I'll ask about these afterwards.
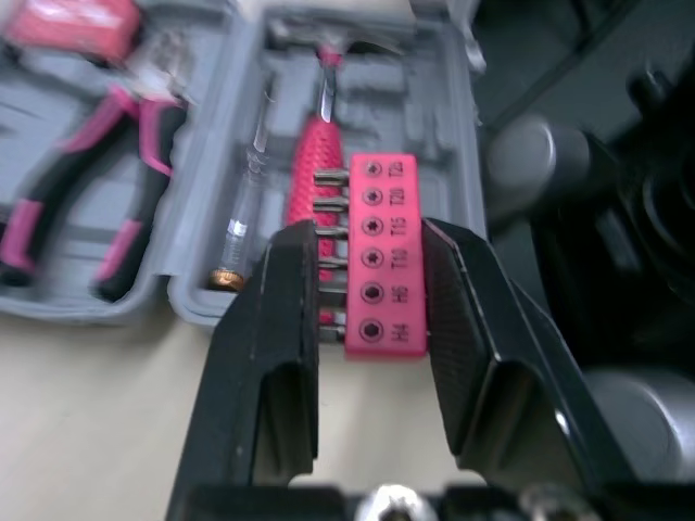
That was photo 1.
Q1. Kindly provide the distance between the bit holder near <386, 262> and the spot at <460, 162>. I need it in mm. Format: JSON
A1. {"result_mm": 131}

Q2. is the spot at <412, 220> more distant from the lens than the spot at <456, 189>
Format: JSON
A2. {"result": false}

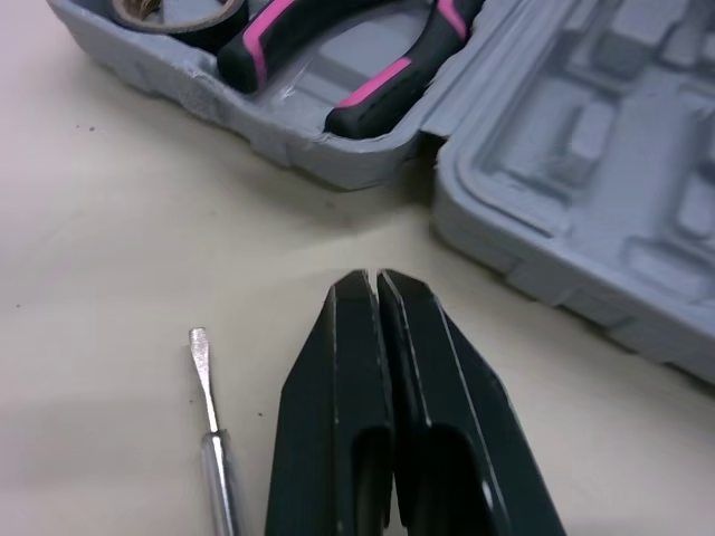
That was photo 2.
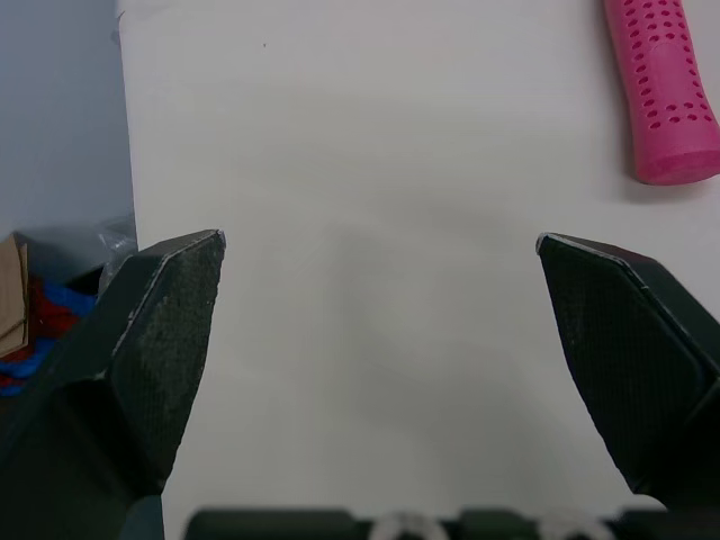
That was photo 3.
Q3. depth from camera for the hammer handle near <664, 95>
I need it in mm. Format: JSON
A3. {"result_mm": 158}

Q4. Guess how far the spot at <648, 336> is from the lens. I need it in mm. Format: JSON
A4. {"result_mm": 64}

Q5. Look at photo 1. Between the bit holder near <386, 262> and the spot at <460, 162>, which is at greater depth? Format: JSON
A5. {"result": "spot at <460, 162>"}

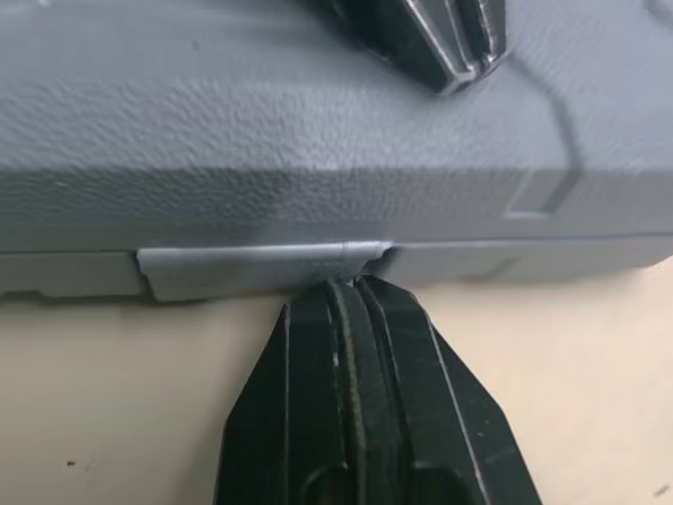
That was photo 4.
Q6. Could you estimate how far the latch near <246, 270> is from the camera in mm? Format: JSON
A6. {"result_mm": 82}

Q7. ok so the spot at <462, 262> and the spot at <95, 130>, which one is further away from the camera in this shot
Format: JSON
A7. {"result": "spot at <462, 262>"}

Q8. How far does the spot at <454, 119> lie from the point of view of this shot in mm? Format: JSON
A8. {"result_mm": 75}

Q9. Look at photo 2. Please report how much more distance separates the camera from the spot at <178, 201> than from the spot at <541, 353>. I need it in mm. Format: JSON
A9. {"result_mm": 24}

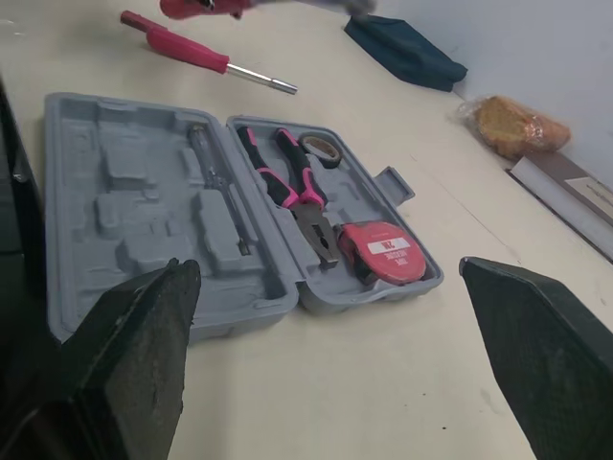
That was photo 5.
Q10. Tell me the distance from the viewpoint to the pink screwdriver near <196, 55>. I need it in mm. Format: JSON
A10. {"result_mm": 422}

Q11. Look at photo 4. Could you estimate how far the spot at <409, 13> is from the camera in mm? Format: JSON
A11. {"result_mm": 66}

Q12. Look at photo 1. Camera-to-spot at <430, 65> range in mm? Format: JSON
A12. {"result_mm": 235}

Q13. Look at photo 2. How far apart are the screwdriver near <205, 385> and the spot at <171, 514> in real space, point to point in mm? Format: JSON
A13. {"result_mm": 27}

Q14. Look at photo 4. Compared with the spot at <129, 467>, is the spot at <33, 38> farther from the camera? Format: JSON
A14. {"result": false}

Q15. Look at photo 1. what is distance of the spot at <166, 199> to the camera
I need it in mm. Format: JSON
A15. {"result_mm": 181}

